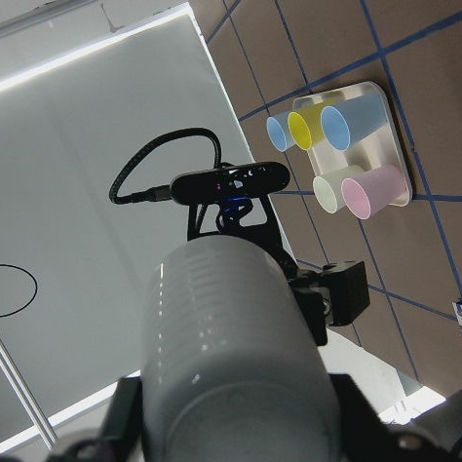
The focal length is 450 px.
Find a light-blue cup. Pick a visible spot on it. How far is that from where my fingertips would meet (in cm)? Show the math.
Where the fingertips would meet: at (234, 397), depth ≈ 16.0 cm
Light-blue cup: at (347, 121), depth ≈ 69.3 cm
Forward = object depth − fingertip depth = 69.3 − 16.0 = 53.3 cm
Right of the fingertips ≈ 21.2 cm
Down from the fingertips ≈ -23.0 cm
Straight-line distance = √(forward² + right² + down²) = √(53.3² + 21.2² + (-23.0)²) = 61.8 cm
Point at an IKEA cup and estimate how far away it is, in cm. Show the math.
Location: (303, 121)
Edges: (310, 106), (319, 140)
Span in the image = √((319 − 310)² + (140 − 106)²) = 35 px
Physical span ≈ 6.4 cm
Distance = focal length × physical span / span in the image = 450 × 6.4 / 35 = 82.3 cm
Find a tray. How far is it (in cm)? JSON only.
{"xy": [379, 150], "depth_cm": 79.0}
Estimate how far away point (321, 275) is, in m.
0.253
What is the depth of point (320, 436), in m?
0.128
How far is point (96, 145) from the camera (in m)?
1.821
